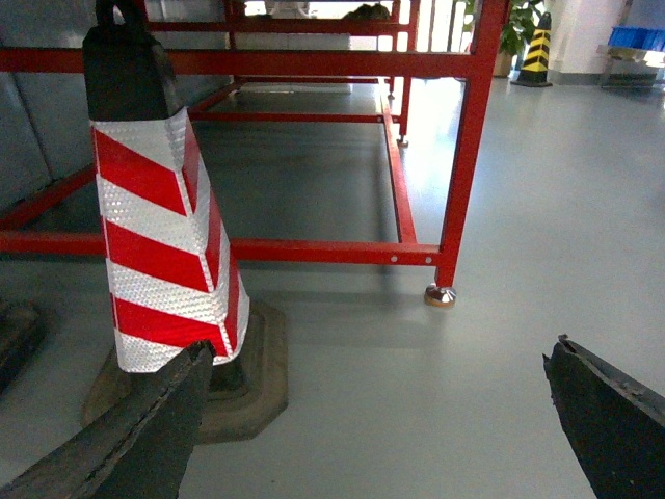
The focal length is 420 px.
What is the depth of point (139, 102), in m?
0.546
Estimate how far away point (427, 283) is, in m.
1.121
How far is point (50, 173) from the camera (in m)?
1.480
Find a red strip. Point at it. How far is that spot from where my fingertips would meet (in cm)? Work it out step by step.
Where the fingertips would meet: at (376, 352), depth ~ 10.1 cm
Red strip: at (123, 166), depth ~ 57.6 cm
Ahead = object depth - fingertip depth = 57.6 - 10.1 = 47.5 cm
Right of the fingertips ~ -30.9 cm
Down from the fingertips ~ -14.9 cm
Distance = sqrt(ahead**2 + right**2 + down**2) = sqrt(47.5**2 + (-30.9)**2 + (-14.9)**2) = 58.6 cm
